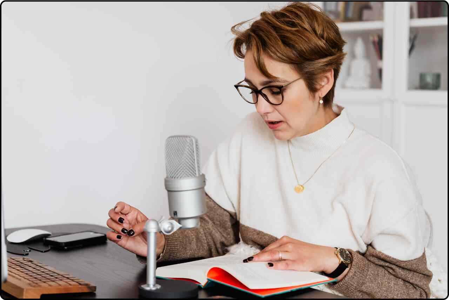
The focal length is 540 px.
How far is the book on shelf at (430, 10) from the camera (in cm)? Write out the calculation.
Edges: (417, 9), (447, 9)
Real size: about 17.6 cm
Apparent size = 447 - 417 = 30 px
Distance from the camera = focal length * real size / apparent size = 540 * 17.6 / 30 = 316.8 cm
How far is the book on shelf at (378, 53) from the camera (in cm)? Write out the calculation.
Edges: (376, 33), (381, 81)
Real size: about 29.5 cm
Apparent size = sqrt((381 - 376)^2 + (81 - 33)^2) = 48 px
Distance from the camera = focal length * real size / apparent size = 540 * 29.5 / 48 = 331.9 cm
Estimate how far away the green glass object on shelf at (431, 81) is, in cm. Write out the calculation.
Edges: (419, 81), (441, 81)
Real size: about 12.8 cm
Apparent size = 441 - 419 = 22 px
Distance from the camera = focal length * real size / apparent size = 540 * 12.8 / 22 = 314.2 cm
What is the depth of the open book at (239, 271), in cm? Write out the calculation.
Edges: (156, 271), (332, 280)
Real size: about 38.5 cm
Apparent size = sqrt((332 - 156)^2 + (280 - 271)^2) = 176 px
Distance from the camera = focal length * real size / apparent size = 540 * 38.5 / 176 = 118.1 cm
